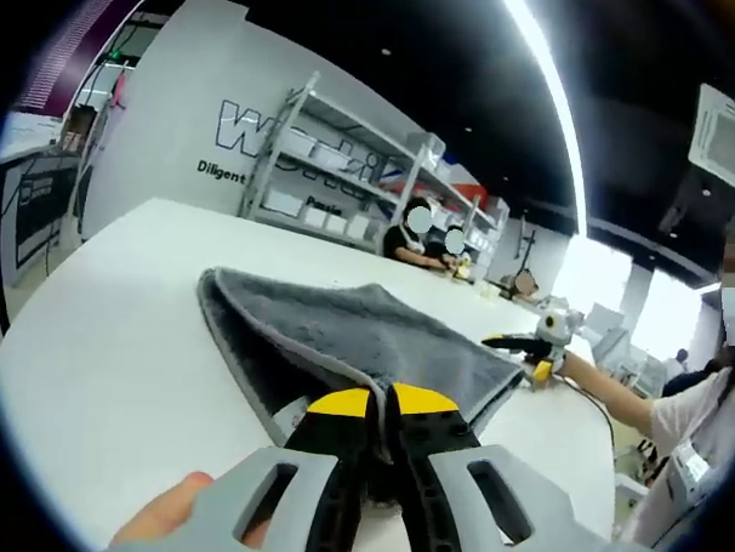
> If I'm looking through this camera, how far away is the spot at pixel column 234, row 324?
20.3cm
> What's the straight distance from the spot at pixel column 187, row 170 over to the spot at pixel column 381, row 330?
248.2cm
> which one closer to camera, the spot at pixel column 400, row 134 or the spot at pixel column 318, row 421?
the spot at pixel column 318, row 421
> Which has the larger distance to the camera, the spot at pixel column 381, row 330 or the spot at pixel column 599, row 248?
the spot at pixel column 599, row 248
> Which of the spot at pixel column 187, row 170 and the spot at pixel column 417, row 324 is at the front, depth-wise?
the spot at pixel column 417, row 324
